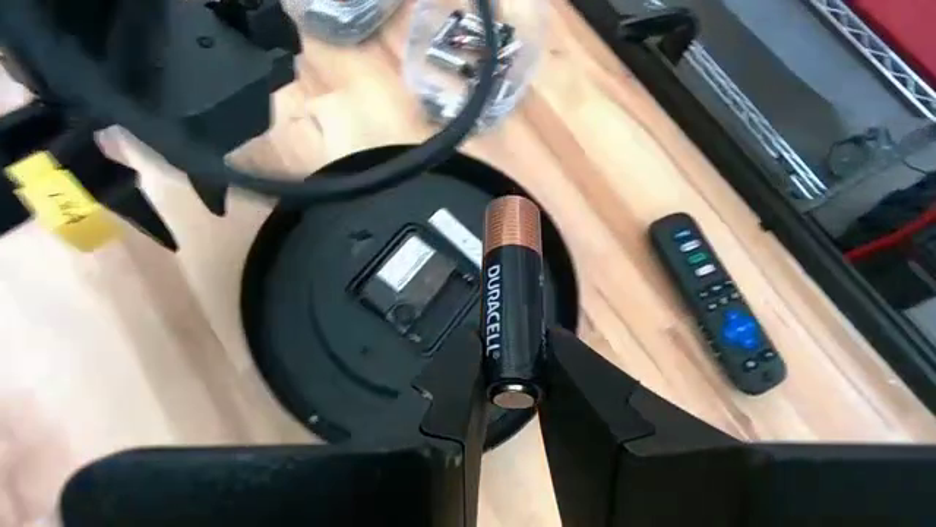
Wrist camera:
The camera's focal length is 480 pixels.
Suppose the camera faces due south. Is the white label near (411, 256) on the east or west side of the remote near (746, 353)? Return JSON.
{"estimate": "east"}
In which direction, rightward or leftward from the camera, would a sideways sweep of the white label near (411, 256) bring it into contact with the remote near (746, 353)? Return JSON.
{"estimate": "rightward"}
